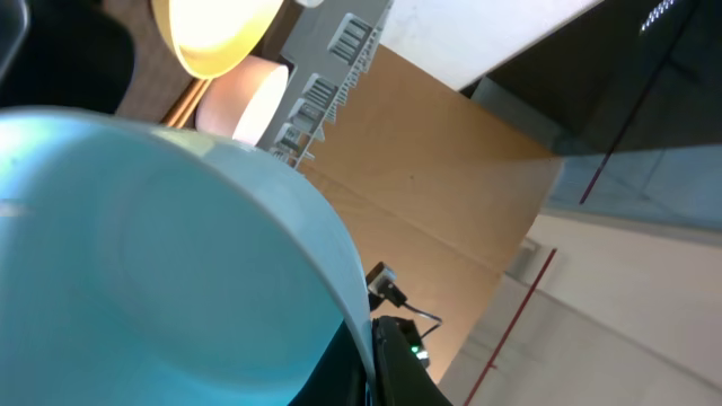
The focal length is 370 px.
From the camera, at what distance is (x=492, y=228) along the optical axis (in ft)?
3.68

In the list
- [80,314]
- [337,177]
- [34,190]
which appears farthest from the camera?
[337,177]

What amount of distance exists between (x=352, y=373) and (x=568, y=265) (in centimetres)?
214.0

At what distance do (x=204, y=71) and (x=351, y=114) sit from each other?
0.77 metres

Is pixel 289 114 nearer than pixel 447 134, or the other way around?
pixel 289 114

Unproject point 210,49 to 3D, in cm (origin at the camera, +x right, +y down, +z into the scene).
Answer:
(-12.5, -12.6, 29.6)

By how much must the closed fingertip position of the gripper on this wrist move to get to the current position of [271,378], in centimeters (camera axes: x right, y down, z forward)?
(-3.6, 3.6, 5.0)

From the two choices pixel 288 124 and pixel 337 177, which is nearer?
pixel 288 124

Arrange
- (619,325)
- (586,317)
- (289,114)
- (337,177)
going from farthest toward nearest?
(586,317)
(619,325)
(337,177)
(289,114)

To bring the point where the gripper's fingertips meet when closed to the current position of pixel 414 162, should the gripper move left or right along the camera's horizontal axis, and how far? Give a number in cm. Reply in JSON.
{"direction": "right", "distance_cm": 15.0}

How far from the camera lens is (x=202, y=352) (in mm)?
144

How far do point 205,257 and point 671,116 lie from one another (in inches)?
52.71

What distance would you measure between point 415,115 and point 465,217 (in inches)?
13.28

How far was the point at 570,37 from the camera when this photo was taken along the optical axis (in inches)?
30.82

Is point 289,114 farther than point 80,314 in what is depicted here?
Yes

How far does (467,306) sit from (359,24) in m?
0.91

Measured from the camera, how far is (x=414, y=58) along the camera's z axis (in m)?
1.04

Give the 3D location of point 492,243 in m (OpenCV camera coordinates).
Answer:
(0.396, 0.121, 1.126)

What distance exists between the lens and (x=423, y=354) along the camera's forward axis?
512mm

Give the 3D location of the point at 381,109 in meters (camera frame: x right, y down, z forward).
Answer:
(0.052, -0.268, 1.048)

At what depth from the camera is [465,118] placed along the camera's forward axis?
42.52 inches

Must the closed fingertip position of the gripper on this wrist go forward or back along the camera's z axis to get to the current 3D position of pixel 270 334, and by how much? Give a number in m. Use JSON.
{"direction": "forward", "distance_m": 0.046}

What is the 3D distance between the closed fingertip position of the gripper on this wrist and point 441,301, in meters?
1.09

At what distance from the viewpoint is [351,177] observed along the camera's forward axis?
1.05 m

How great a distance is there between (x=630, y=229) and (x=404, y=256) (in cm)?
118.2

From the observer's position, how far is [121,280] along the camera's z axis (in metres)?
0.13

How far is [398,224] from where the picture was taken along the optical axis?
1085 millimetres
